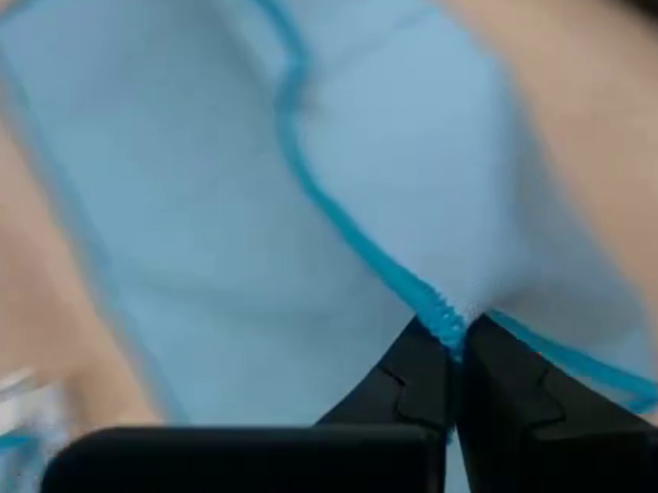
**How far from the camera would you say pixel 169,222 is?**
26.9 cm

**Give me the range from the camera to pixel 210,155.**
27.0 cm

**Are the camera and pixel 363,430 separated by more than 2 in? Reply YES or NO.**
NO

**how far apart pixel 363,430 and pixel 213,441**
1.0 cm

